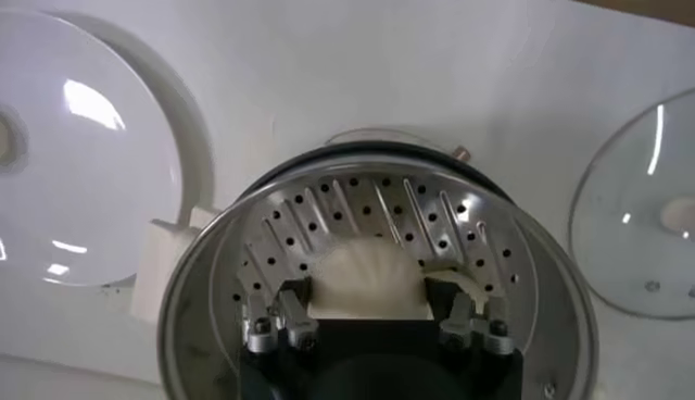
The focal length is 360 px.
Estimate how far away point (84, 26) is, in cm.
38.2
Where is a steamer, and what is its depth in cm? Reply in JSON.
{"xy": [358, 213], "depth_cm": 28.5}
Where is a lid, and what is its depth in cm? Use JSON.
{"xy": [640, 219], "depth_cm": 41.5}
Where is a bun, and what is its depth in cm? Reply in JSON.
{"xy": [364, 280], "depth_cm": 22.8}
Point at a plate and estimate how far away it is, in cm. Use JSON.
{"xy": [75, 163], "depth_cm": 42.8}
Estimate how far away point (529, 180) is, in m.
0.417
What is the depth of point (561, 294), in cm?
24.9
